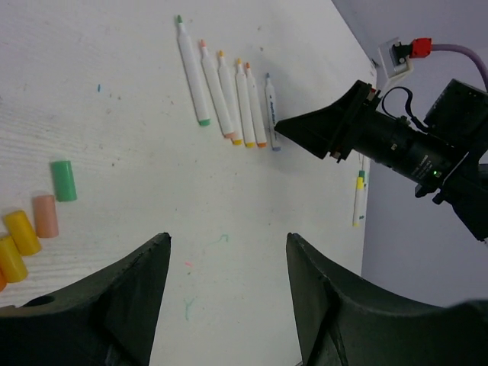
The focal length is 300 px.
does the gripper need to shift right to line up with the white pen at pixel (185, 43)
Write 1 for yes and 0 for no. 0
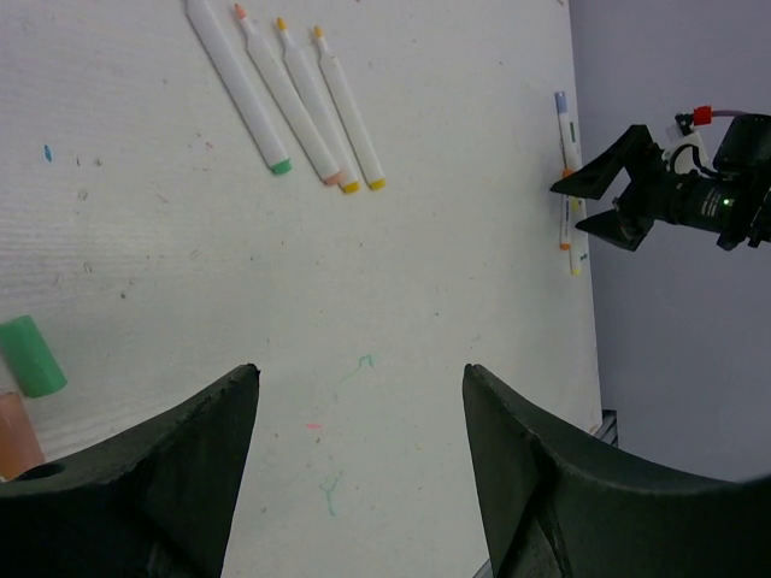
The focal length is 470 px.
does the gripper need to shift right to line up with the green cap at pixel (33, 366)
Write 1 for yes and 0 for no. 0
